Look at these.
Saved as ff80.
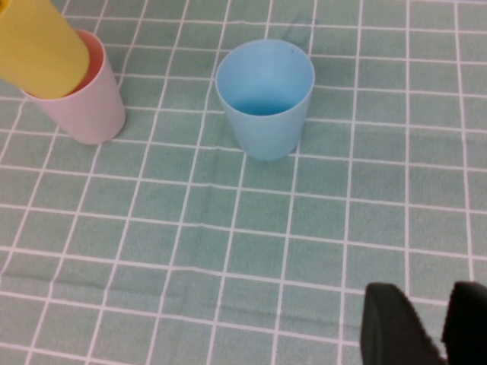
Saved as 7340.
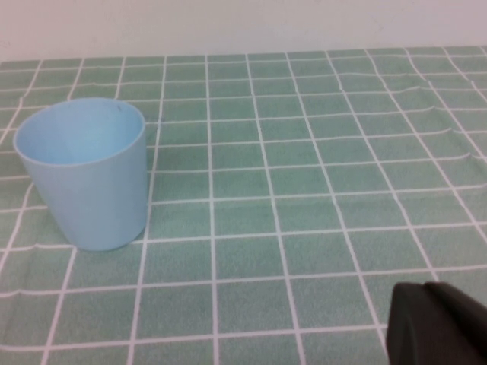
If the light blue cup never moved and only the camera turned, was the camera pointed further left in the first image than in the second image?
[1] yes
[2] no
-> 1
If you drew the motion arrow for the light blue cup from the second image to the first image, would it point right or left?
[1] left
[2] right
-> 2
